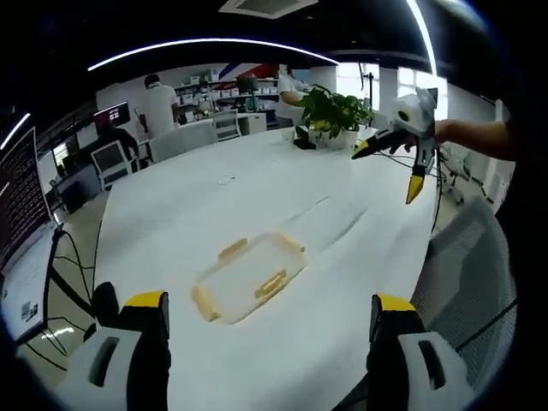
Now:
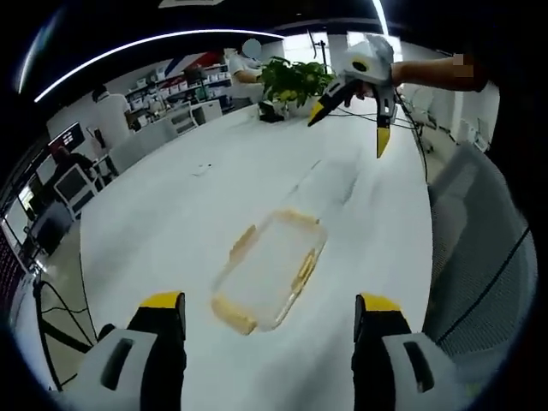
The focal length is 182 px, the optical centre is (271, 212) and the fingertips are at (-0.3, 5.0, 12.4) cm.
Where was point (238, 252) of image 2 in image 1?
[226, 256]
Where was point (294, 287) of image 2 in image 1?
[257, 296]
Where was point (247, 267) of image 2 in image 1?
[229, 270]
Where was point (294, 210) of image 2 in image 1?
[284, 234]
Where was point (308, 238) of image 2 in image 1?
[288, 261]
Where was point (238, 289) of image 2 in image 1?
[216, 285]
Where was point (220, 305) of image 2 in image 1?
[198, 293]
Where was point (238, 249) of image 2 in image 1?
[227, 254]
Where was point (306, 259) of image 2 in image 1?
[274, 277]
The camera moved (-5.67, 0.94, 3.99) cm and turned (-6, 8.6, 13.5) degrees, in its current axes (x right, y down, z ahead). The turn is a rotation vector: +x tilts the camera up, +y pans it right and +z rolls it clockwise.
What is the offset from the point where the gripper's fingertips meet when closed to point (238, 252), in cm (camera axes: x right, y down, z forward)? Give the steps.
In image 1: (226, 256)
Lens distortion: small
With the camera's turn undone = (226, 256) rotated by (6, -8.6, -13.5) degrees = (207, 251)
Shift in x = 207 - 238 = -31 px
Pixels from centre = 207 - 271 = -64 px
Depth = (focal length * move right - pixels from centre * move ahead) / shift = (182 * (-5.67) - (-64) * 3.99) / (-31) = (-1031.94 - (-255.36)) / (-31) = -776.58 / (-31) = 25.1 cm
Right of the camera ≈ -4.7 cm
Down from the camera ≈ 5.7 cm
From the fingertips = (right, down, depth) - fingertips = (-4.7, 5.7, 25.1) - (-0.3, 5.0, 12.4) = (-4.4, 0.7, 12.7) cm
If I closed now, would that point be between the fingertips? no
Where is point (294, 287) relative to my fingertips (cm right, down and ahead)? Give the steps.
In image 1: (257, 296)
Lens distortion: small
With the camera's turn undone = (257, 296) rotated by (6, -8.6, -13.5) degrees = (248, 279)
Shift in x = 248 - 294 = -46 px
Pixels from centre = 248 - 271 = -23 px
Depth = (focal length * move right - pixels from centre * move ahead) / shift = (182 * (-5.67) - (-23) * 3.99) / (-46) = (-1031.94 - (-91.77)) / (-46) = -940.17 / (-46) = 20.4 cm
Right of the camera ≈ 2.7 cm
Down from the camera ≈ 9.0 cm
From the fingertips = (right, down, depth) - fingertips = (2.7, 9.0, 20.4) - (-0.3, 5.0, 12.4) = (3.0, 4.0, 8.0) cm
If I closed now, would that point be between the fingertips? no
